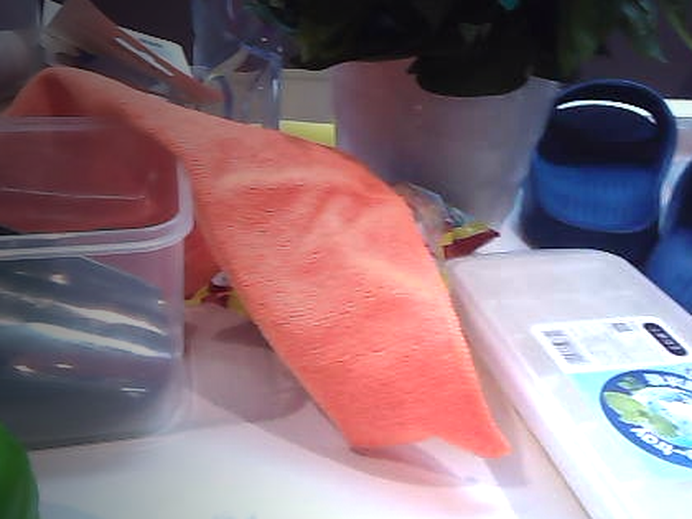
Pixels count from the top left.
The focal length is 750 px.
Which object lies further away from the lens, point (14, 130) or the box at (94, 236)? point (14, 130)
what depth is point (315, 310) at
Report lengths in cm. 31.9 cm
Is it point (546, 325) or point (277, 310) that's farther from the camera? point (546, 325)
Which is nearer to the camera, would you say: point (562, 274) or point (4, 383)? point (4, 383)
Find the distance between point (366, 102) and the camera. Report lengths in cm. 44.7 cm
